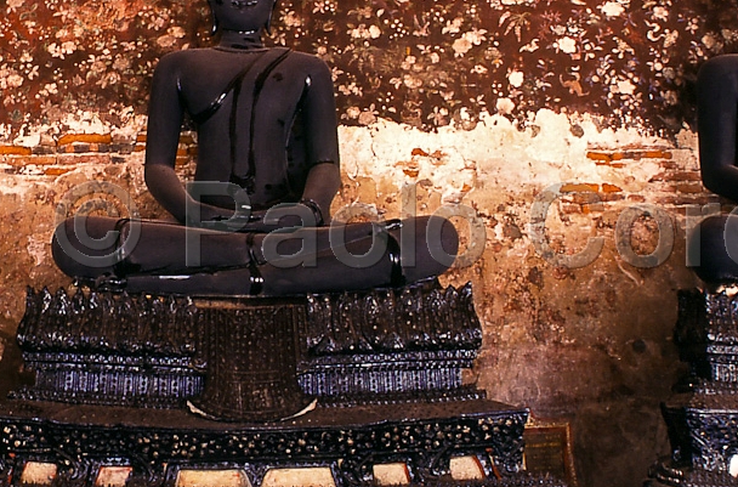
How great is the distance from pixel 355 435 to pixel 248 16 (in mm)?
2042

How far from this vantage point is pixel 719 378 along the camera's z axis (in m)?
3.66

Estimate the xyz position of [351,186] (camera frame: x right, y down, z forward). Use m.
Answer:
(-0.09, -0.27, 4.59)

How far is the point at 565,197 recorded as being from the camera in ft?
15.5

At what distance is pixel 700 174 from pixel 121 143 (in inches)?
105

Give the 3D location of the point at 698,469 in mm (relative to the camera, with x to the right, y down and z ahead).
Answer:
(1103, 765, 3514)

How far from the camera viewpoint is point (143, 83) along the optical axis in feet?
15.0

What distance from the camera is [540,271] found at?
461cm

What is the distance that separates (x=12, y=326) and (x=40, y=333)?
45.2 inches

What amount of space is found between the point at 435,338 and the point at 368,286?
377 millimetres

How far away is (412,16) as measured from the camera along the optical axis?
4845mm

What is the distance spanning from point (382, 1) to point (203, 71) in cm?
111

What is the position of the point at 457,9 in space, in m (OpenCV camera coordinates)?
(0.42, -1.15, 4.88)

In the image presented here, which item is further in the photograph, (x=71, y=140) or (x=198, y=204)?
(x=71, y=140)

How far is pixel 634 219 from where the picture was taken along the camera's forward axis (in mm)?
4747

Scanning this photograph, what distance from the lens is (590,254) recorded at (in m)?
4.66

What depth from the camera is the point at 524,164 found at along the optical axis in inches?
186

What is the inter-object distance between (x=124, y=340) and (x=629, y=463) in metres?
2.38

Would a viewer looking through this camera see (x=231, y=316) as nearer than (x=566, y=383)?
Yes

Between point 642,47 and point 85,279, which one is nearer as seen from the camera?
point 85,279

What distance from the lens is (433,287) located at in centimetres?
361
